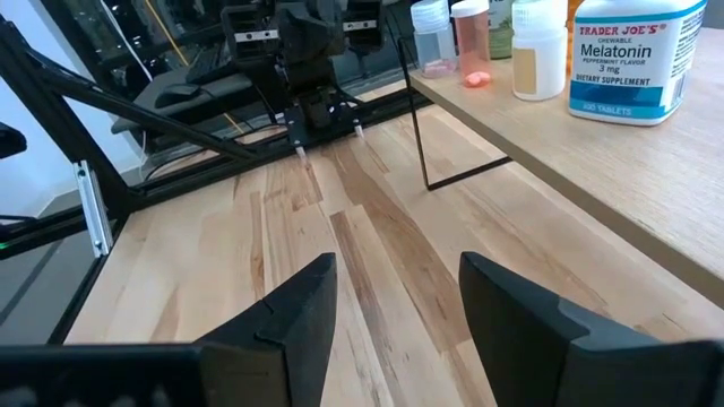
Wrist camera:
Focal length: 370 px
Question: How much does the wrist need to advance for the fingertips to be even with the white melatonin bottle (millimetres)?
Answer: 100

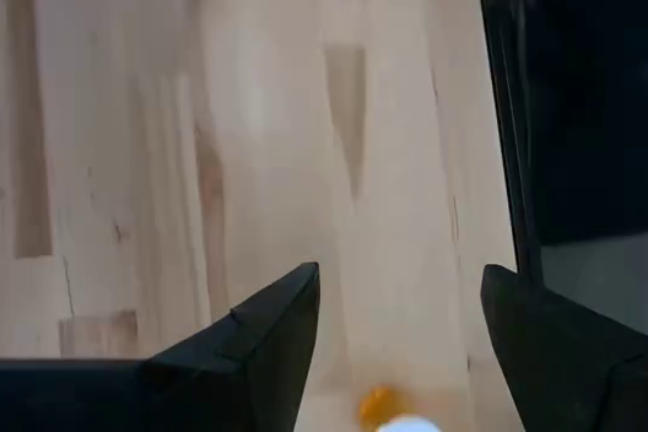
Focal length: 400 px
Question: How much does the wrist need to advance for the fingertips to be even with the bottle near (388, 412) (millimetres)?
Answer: 119

